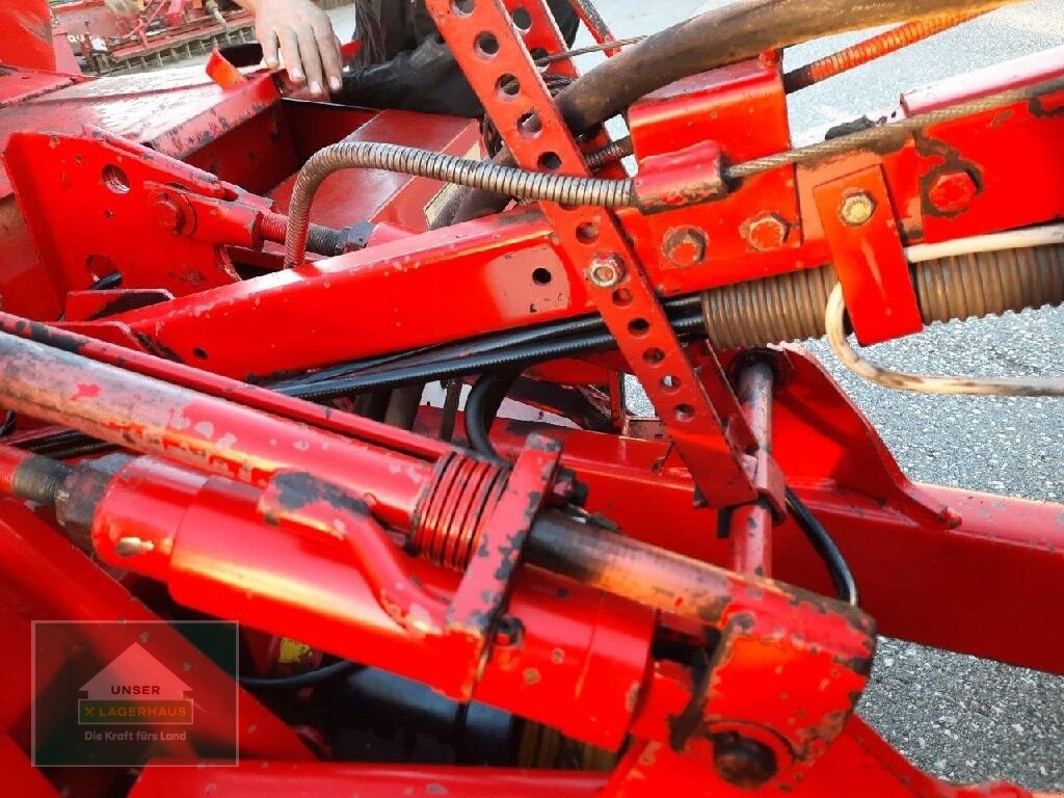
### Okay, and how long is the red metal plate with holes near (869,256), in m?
I'd put the red metal plate with holes near (869,256) at 0.106 meters.

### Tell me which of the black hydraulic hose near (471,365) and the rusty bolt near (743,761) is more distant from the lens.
The black hydraulic hose lies farther out.

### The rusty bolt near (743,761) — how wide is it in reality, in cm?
4.2 centimeters, roughly.

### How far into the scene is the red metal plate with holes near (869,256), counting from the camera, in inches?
I'd estimate 30.4 inches.

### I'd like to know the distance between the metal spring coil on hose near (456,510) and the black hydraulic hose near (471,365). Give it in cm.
The distance is about 20.3 centimeters.

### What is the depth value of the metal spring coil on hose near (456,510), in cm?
Roughly 75.7 centimeters from the viewpoint.

